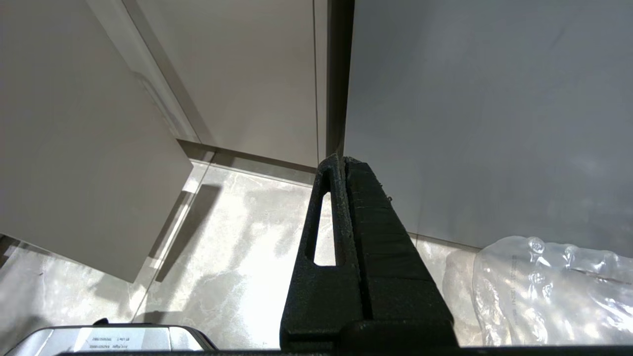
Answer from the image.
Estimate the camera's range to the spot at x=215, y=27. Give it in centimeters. 50.8 centimeters.
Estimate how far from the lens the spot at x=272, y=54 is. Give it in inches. 20.9 inches.
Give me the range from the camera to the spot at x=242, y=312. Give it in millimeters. 784 millimeters.
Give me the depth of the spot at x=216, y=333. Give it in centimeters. 76.5 centimeters.
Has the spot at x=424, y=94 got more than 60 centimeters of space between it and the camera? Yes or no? No.
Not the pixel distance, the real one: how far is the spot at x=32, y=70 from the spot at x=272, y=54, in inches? 12.6 inches.
